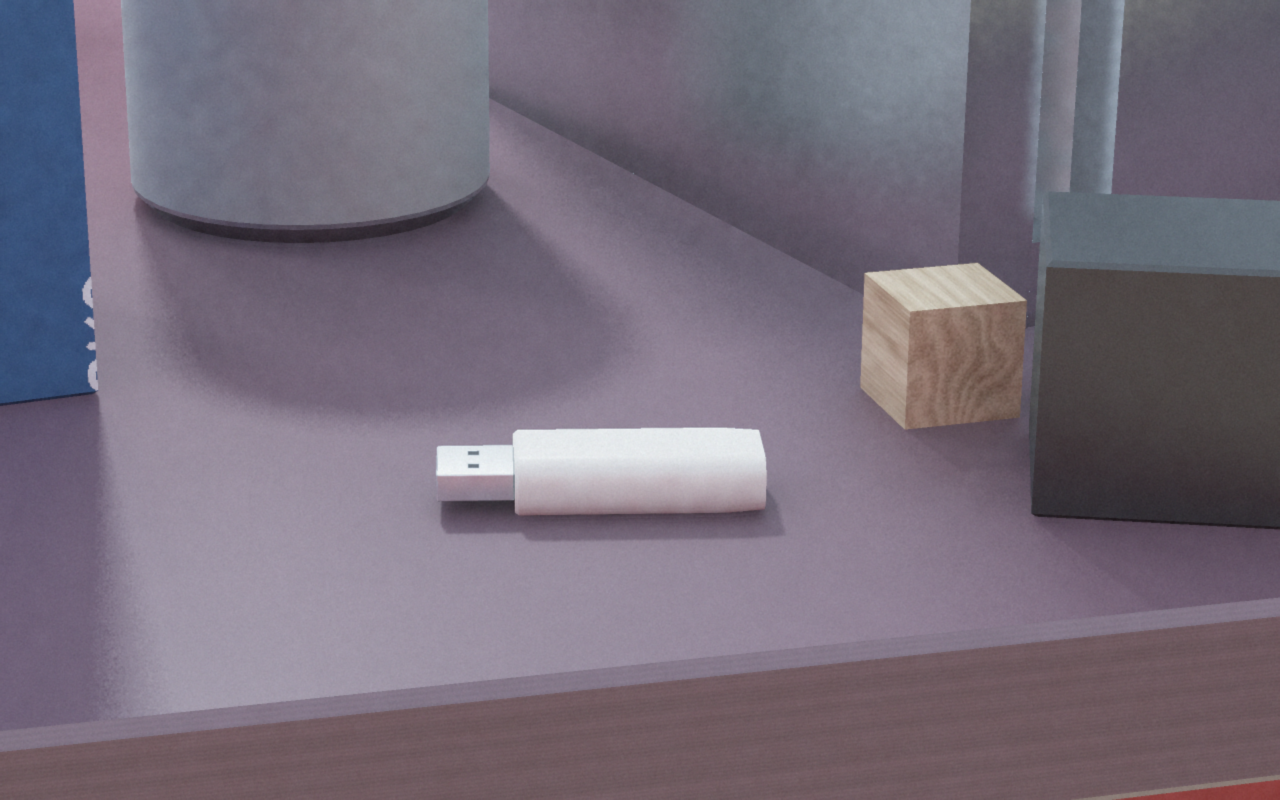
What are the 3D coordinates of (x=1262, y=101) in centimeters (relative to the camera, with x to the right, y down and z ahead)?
(11.3, -5.4, 51.7)

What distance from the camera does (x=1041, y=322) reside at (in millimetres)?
435

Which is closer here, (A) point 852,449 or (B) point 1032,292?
(A) point 852,449

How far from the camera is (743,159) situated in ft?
1.875

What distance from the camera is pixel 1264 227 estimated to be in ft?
1.450

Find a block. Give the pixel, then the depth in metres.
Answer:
(942, 345), 0.471 metres

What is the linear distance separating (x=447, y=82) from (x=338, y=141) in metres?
0.026

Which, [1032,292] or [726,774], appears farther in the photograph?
[1032,292]

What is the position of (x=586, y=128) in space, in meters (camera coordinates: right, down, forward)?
(-0.012, -0.060, 0.631)

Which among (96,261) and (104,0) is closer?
(96,261)

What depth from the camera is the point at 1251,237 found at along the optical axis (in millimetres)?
437

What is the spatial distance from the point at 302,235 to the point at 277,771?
20.1 centimetres

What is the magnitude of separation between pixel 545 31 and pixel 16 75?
197mm

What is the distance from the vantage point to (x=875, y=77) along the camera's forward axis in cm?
52.4

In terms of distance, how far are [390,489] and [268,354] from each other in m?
0.067

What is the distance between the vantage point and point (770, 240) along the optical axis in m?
0.567

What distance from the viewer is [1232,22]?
0.508m

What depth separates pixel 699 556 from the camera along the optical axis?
0.425 meters
